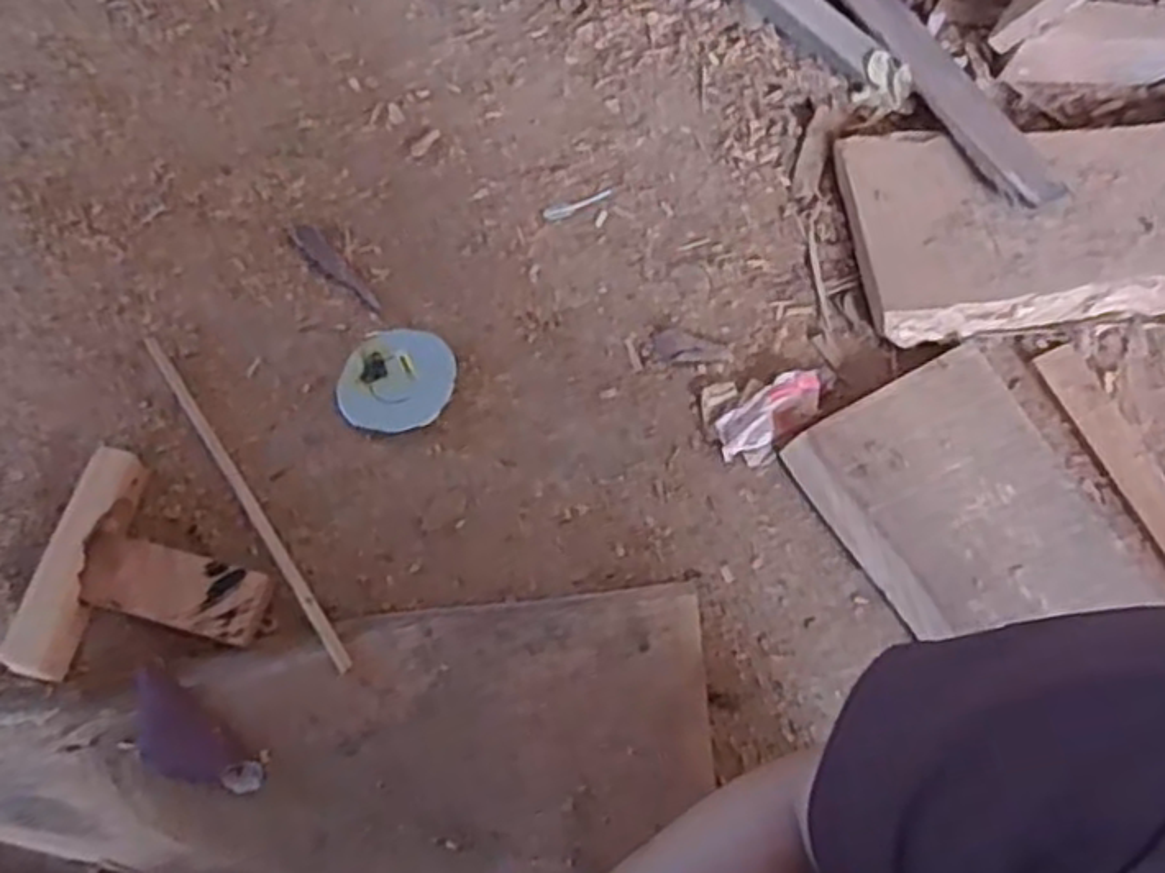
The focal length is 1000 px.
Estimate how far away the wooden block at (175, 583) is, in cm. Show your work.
Opposite edges: (84, 563), (265, 614)
Actual span ≈ 15.6 cm
Apparent span = √((265 - 84)² + (614 - 563)²) = 188 px
Distance = focal length · actual span / apparent span = 1000 · 15.6 / 188 = 83.0 cm
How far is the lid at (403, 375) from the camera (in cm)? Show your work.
Opposite edges: (336, 382), (456, 382)
Actual span ≈ 11.2 cm
Apparent span = 456 - 336 = 120 px
Distance = focal length · actual span / apparent span = 1000 · 11.2 / 120 = 93.3 cm
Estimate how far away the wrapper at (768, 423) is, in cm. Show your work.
Opposite edges: (721, 454), (823, 382)
Actual span ≈ 11.2 cm
Apparent span = √((823 - 721)² + (454 - 382)²) = 125 px
Distance = focal length · actual span / apparent span = 1000 · 11.2 / 125 = 89.6 cm
